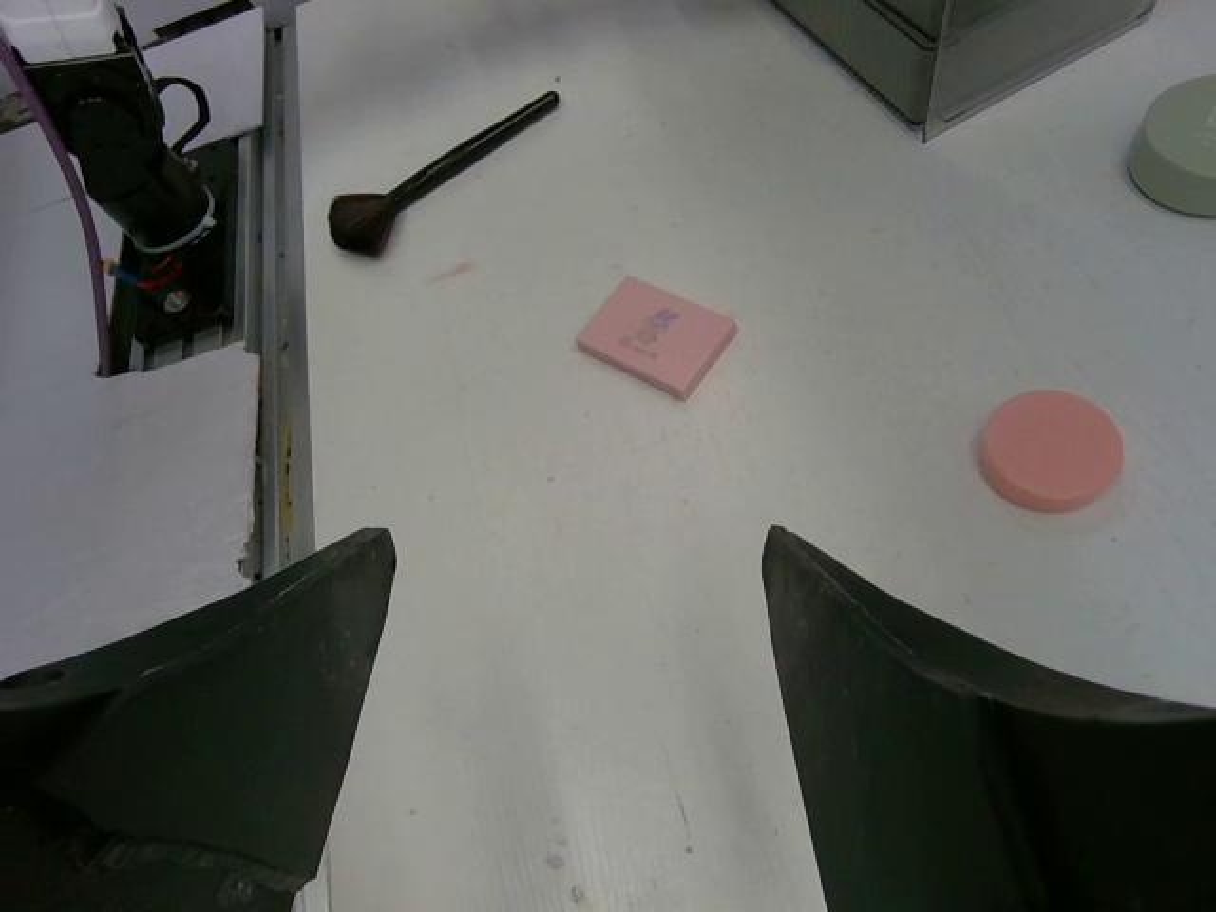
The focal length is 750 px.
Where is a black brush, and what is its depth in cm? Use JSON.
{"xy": [361, 219], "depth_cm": 49.9}
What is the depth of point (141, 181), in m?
0.480
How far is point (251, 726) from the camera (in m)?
0.092
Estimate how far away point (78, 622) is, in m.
0.408
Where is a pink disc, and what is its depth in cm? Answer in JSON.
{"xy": [1049, 447], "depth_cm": 32.3}
